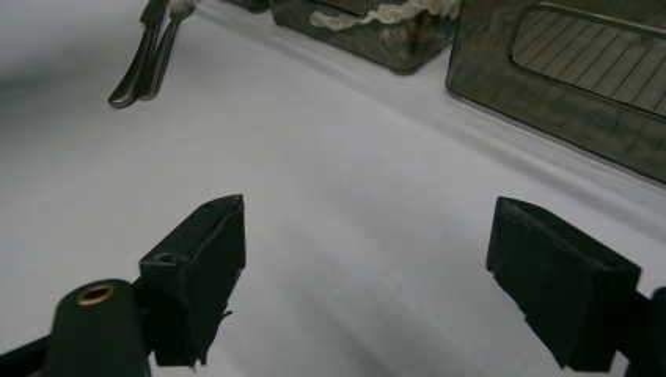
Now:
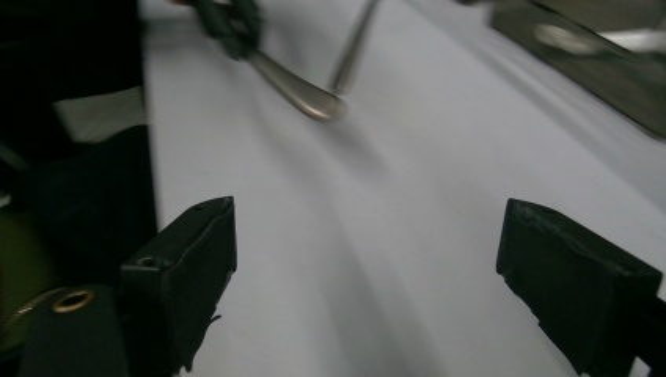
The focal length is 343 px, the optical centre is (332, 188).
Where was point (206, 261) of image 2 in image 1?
on the gripper
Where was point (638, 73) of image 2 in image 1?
[374, 30]
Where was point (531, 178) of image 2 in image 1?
[322, 122]
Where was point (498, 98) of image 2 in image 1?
[292, 73]
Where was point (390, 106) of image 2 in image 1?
[203, 99]
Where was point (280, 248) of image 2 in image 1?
[103, 240]
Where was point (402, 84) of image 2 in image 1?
[213, 80]
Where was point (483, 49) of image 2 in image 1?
[277, 42]
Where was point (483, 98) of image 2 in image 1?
[280, 76]
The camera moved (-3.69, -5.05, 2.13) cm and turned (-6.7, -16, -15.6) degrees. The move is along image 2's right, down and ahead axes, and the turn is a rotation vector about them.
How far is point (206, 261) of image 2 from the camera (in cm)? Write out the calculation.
Same point in image 1: it moves with the camera, so can't triangulate
Estimated depth: about 7.5 cm
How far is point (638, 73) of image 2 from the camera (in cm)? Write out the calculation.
Same point in image 1: (374, 30)
Lens distortion: small
Corrected for the turn = (374, 30) rotated by (6.7, 16, 15.6) degrees = (539, -6)
Disparity in x = 539 - 638 = -99 px
Pixels from centre = 539 - 332 = 207 px
Depth = (focal length * move right - pixels from centre * move ahead) / disparity = (343 * (-3.69) - 207 * 2.13) / (-99) = (-1265.67 - 440.91) / (-99) = -1706.58 / (-99) = 17.2 cm
